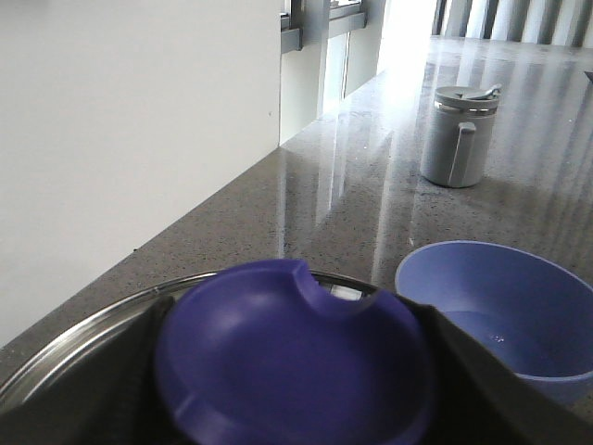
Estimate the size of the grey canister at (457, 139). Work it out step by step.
Actual size: about 14.0 cm
Opposite edges: (448, 185), (469, 87)
Size in the image = sqrt((469 - 448)^2 + (185 - 87)^2) = 100 px
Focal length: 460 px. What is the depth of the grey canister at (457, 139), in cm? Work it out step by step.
Depth = focal length * actual size / size in the image = 460 * 14.0 / 100 = 64.4 cm
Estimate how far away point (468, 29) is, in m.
2.13
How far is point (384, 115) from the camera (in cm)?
93.4
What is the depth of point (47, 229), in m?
0.36
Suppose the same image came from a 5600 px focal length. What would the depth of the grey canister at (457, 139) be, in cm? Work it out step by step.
Depth = focal length * actual size / size in the image = 5600 * 14.0 / 100 = 784.0 cm
